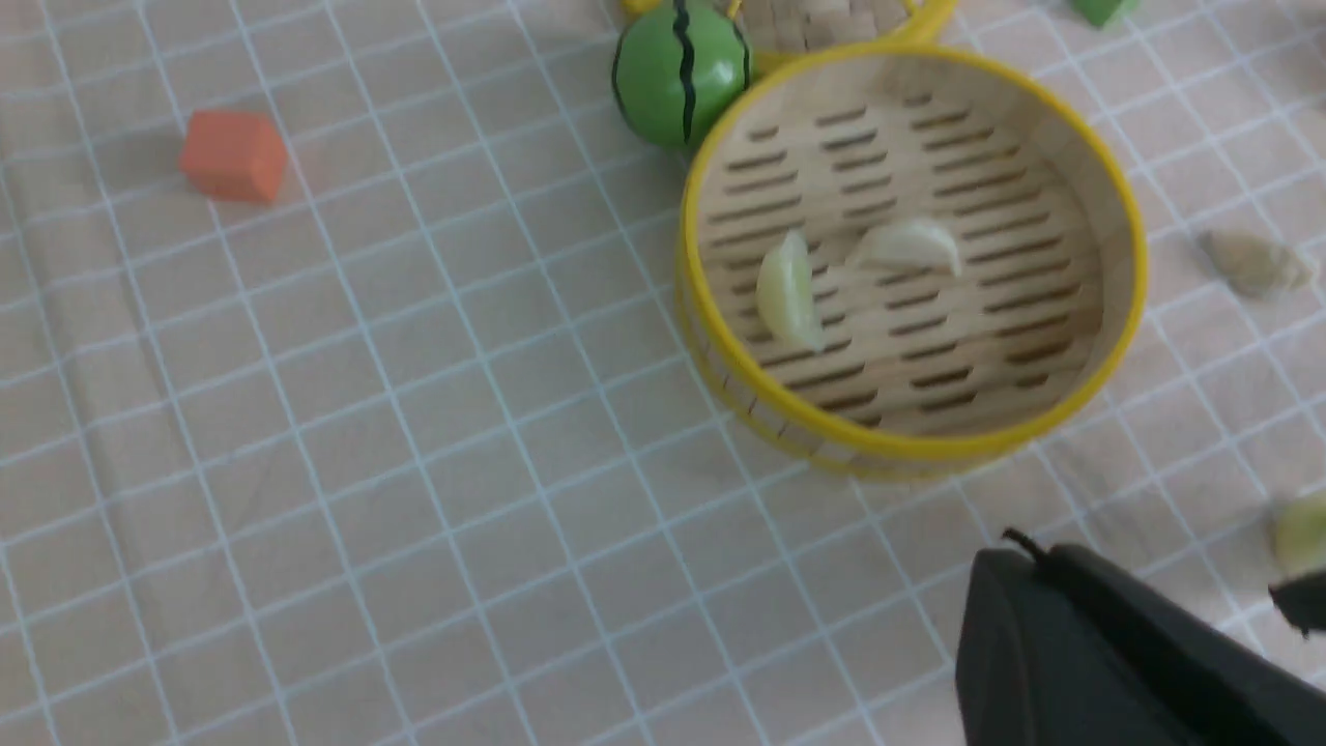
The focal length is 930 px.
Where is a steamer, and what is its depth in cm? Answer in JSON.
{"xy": [891, 439], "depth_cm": 41.1}
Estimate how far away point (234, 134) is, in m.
0.471
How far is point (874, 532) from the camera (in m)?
0.469
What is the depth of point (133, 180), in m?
0.496
